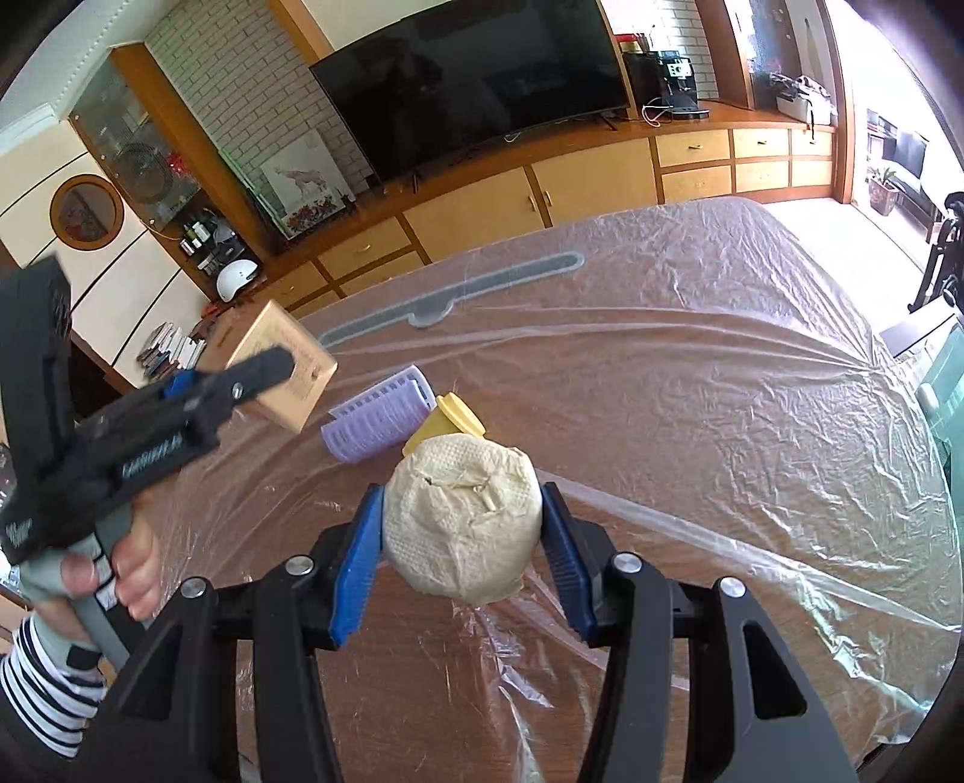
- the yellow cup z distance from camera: 199 millimeters
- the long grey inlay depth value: 319 millimeters
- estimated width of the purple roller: 40 millimeters
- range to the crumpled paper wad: 105 millimeters
